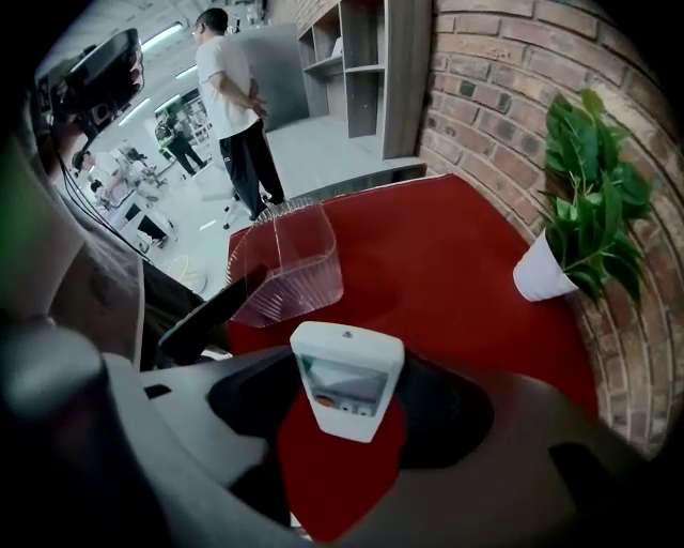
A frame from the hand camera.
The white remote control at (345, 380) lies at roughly 75 mm from the camera.
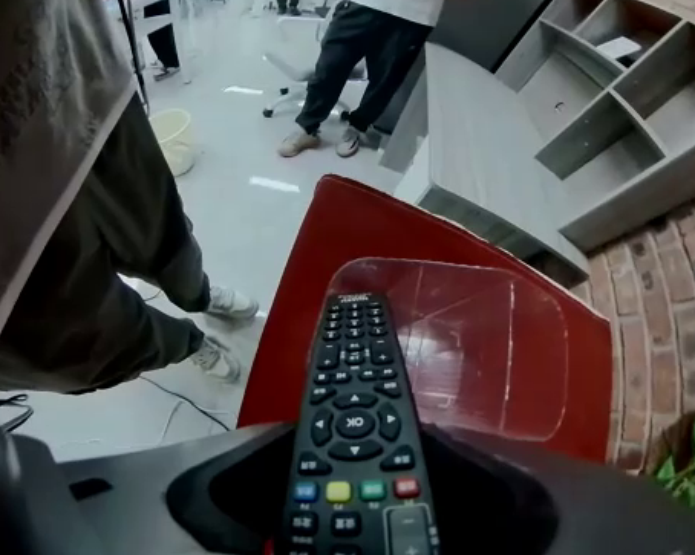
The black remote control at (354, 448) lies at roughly 79 mm from the camera.
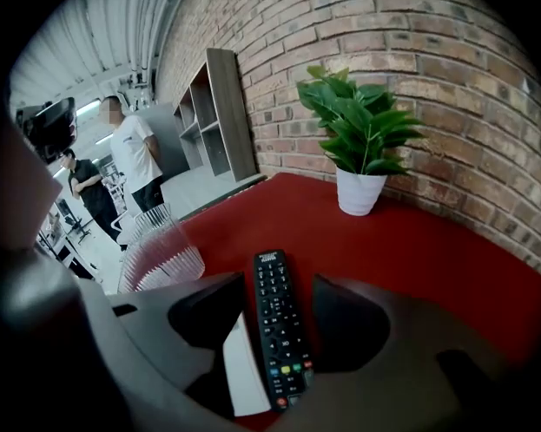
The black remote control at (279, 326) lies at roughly 110 mm from the camera.
